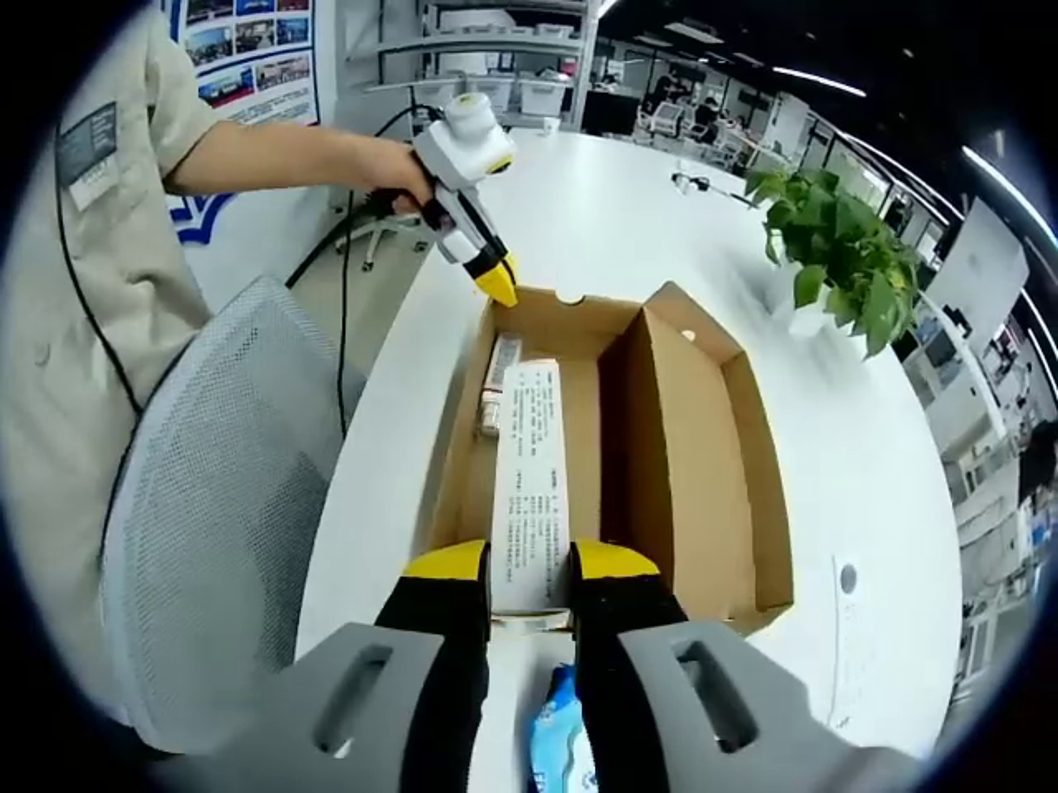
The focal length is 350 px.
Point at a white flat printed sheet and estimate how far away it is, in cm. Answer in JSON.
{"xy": [529, 479], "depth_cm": 12.9}
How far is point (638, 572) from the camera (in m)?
0.085
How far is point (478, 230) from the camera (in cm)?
31.4
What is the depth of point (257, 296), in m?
0.227
